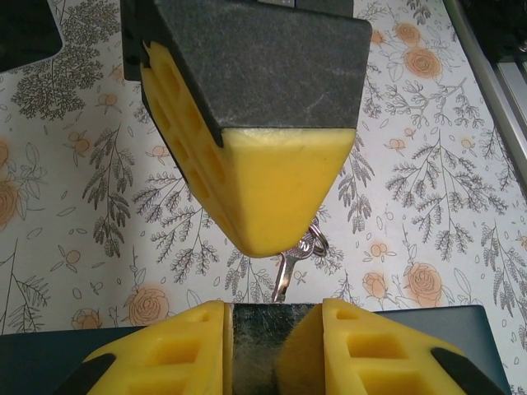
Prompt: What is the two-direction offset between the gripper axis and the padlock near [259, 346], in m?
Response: Left: 0.003 m; down: 0.000 m

